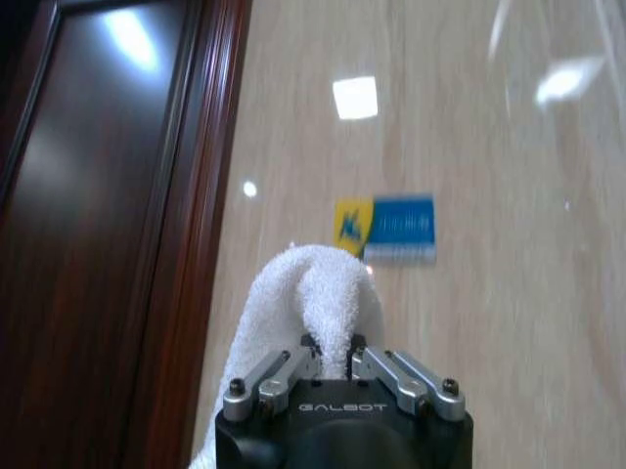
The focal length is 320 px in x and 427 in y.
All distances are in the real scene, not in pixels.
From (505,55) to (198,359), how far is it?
48.6 centimetres

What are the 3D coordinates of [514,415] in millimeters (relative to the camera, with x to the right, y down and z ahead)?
(193, 127, 307)

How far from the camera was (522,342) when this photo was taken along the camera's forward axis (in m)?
0.322

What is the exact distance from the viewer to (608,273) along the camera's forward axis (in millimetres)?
321

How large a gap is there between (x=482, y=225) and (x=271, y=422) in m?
0.325

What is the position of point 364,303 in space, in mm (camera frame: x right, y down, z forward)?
(30, 30, 205)

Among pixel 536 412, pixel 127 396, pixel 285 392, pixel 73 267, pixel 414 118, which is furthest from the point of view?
pixel 73 267

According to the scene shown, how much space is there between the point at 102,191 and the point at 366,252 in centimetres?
57.0

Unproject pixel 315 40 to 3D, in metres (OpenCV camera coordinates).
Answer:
(-0.004, -0.233, 0.481)

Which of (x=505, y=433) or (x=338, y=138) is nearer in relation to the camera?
(x=505, y=433)

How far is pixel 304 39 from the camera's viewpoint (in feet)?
1.591

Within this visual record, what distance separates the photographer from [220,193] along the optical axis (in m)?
0.435

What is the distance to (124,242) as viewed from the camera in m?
0.591

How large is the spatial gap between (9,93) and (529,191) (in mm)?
1129

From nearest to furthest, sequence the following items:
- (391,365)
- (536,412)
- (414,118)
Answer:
(391,365)
(536,412)
(414,118)

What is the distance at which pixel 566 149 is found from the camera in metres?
0.361

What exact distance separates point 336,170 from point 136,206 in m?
0.424

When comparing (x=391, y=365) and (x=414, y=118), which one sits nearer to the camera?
(x=391, y=365)

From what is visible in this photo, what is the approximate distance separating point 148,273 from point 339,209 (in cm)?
37.5

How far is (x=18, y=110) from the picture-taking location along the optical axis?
76.0 centimetres

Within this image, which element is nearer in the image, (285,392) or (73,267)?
(285,392)

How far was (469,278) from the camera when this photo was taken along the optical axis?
1.141ft

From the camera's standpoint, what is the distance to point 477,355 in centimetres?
32.7
